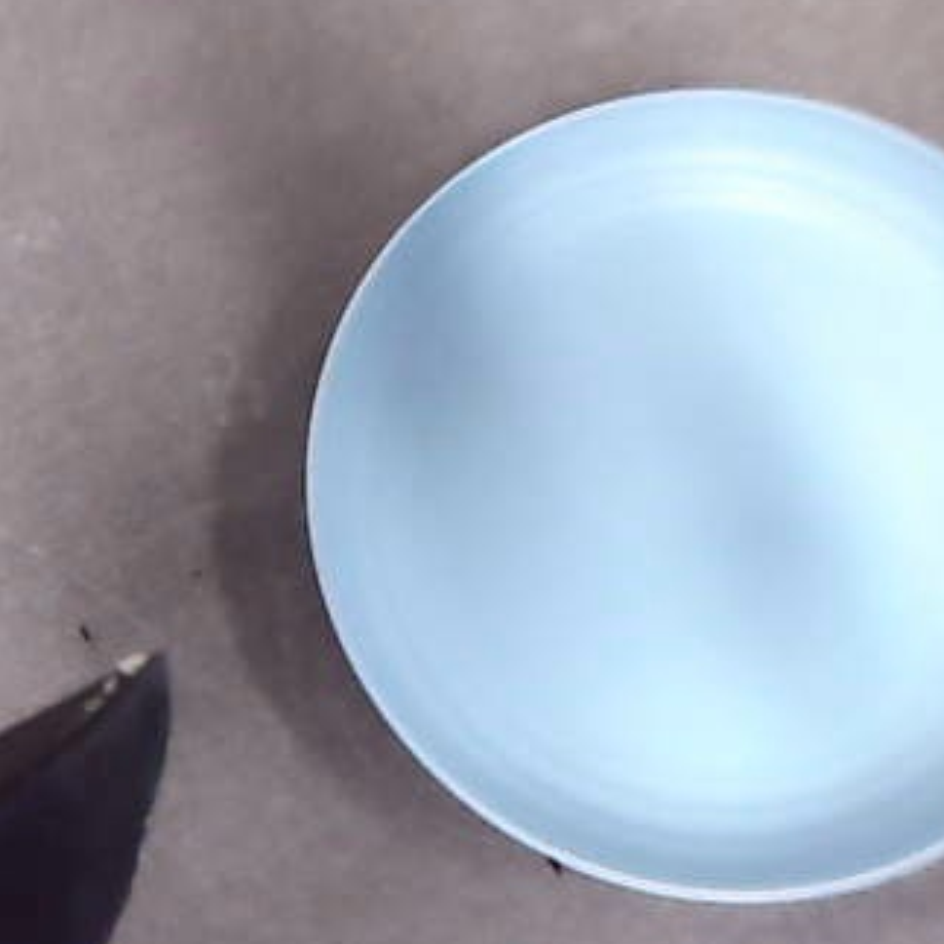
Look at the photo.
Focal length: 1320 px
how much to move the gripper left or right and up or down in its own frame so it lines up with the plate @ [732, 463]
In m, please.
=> It's 0.028 meters to the right and 0.055 meters down in the gripper's frame.
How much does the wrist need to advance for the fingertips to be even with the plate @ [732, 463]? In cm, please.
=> 20.0 centimeters more.
